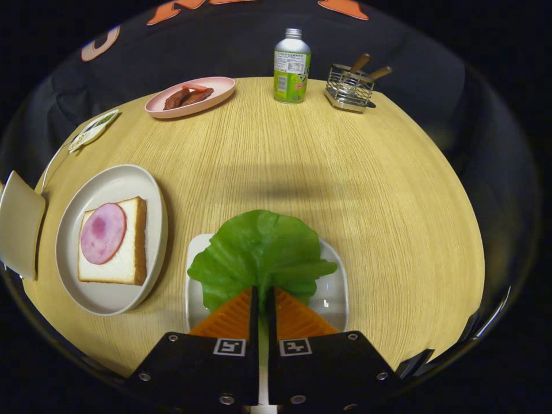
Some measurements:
**Question:** Between point 146,153 and point 133,261, what's closest to the camera?
**Answer:** point 133,261

**Question:** Quick one: depth of the bread located at 133,241 in inches?
**Answer:** 5.7 in

**Question:** depth of the tray located at 336,282
In inches, please.
**Answer:** 6.0 in

**Question:** Please tell me the depth of point 187,291 as seen from the camera. In inches, please.
**Answer:** 5.7 in

**Question:** Where along the depth axis is point 359,271, counting from the camera in inches?
**Answer:** 6.4 in

**Question:** What's the z-distance of point 323,131 from the camera in inches?
**Answer:** 10.5 in

